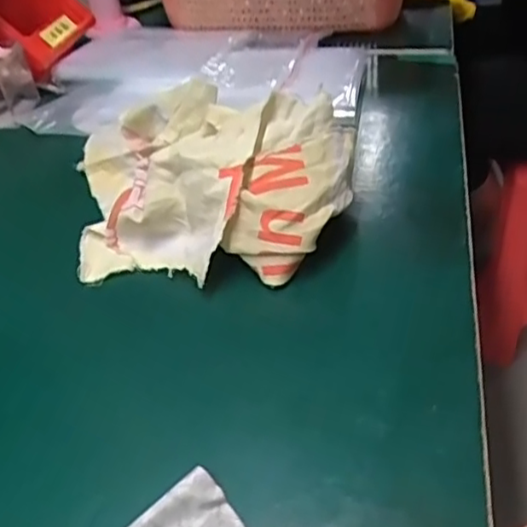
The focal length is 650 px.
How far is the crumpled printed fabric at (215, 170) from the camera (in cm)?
42.0
